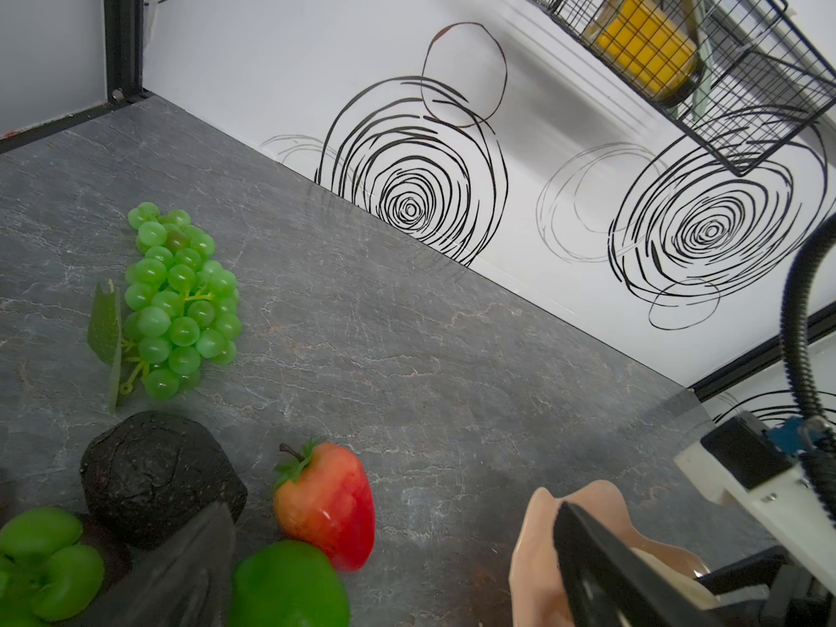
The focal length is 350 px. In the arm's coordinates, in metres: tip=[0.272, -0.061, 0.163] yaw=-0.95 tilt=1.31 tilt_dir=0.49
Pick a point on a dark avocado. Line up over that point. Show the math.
Dark avocado: at (157, 484)
Where the gripper would land: (273, 609)
Gap right in the image: about -0.069 m
Gap up in the image: about 0.039 m
Image right, in the arm's axes = (cos(yaw), sin(yaw)) = (cos(-0.95), sin(-0.95)) = (0.582, -0.813)
Image up, in the arm's axes = (-sin(yaw), cos(yaw)) = (0.813, 0.582)
Move = gap right * image right + gap up * image up = -0.069 * (0.582, -0.813) + 0.039 * (0.813, 0.582) = (-0.008, 0.079) m
Target = tip + move = (0.272, -0.061) + (-0.008, 0.079) = (0.264, 0.018) m
Length of the move = sqrt((-0.008)^2 + 0.079^2) = 0.079 m
Lined up before moving (within 0.02 m)? 0.079 >= 0.02, so no
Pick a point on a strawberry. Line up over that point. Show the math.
Strawberry: at (325, 504)
Where the gripper would land: (273, 609)
Gap right in the image: about 0.019 m
Gap up in the image: about 0.047 m
Image right, in the arm's axes = (cos(yaw), sin(yaw)) = (cos(-0.95), sin(-0.95)) = (0.582, -0.813)
Image up, in the arm's axes = (-sin(yaw), cos(yaw)) = (0.813, 0.582)
Move = gap right * image right + gap up * image up = 0.019 * (0.582, -0.813) + 0.047 * (0.813, 0.582) = (0.049, 0.012) m
Target = tip + move = (0.272, -0.061) + (0.049, 0.012) = (0.321, -0.049) m
Length of the move = sqrt(0.049^2 + 0.012^2) = 0.050 m
Lined up before moving (within 0.02 m)? 0.050 >= 0.02, so no
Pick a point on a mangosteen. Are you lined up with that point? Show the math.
Mangosteen: at (26, 565)
Where the gripper would land: (273, 609)
Gap right in the image: about -0.096 m
Gap up in the image: about 0.003 m
Image right, in the arm's axes = (cos(yaw), sin(yaw)) = (cos(-0.95), sin(-0.95)) = (0.582, -0.813)
Image up, in the arm's axes = (-sin(yaw), cos(yaw)) = (0.813, 0.582)
Move = gap right * image right + gap up * image up = -0.096 * (0.582, -0.813) + 0.003 * (0.813, 0.582) = (-0.053, 0.080) m
Target = tip + move = (0.272, -0.061) + (-0.053, 0.080) = (0.219, 0.019) m
Length of the move = sqrt((-0.053)^2 + 0.080^2) = 0.096 m
Lined up (within 0.02 m)? 0.096 >= 0.02, so no
